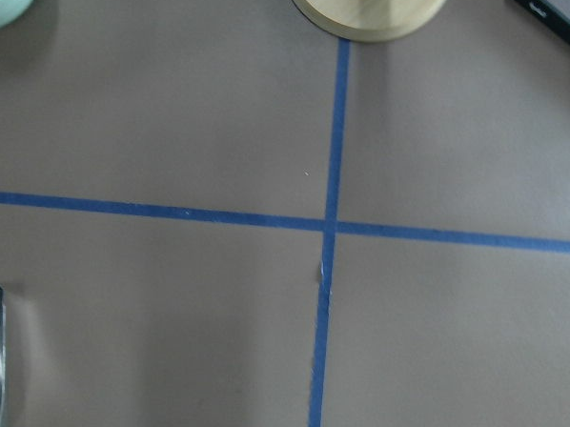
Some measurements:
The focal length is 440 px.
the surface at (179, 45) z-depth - 0.376 m
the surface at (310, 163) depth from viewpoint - 0.368 m
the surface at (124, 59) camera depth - 0.376 m
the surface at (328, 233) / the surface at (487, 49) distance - 0.207 m
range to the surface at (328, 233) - 0.364 m
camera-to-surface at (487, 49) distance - 0.371 m
